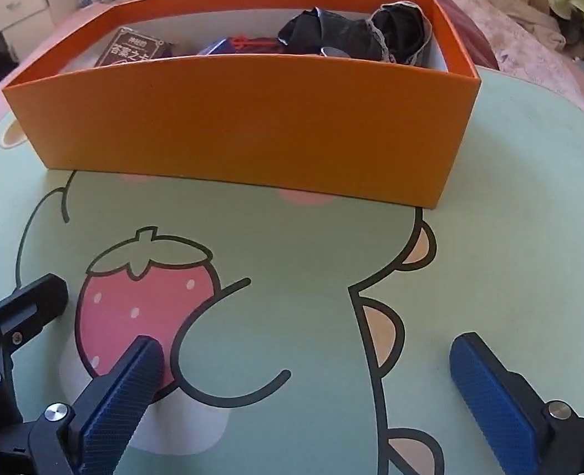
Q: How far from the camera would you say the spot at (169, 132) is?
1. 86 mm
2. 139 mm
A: 2
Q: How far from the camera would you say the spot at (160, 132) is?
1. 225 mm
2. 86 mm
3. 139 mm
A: 3
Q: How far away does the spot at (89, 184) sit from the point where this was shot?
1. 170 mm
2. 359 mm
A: 1
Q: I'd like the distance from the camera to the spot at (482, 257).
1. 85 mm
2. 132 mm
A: 2
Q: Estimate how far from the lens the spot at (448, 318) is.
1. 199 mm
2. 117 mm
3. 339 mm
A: 2
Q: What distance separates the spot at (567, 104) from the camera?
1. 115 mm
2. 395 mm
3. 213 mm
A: 3
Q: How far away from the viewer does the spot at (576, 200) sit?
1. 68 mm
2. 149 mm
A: 2
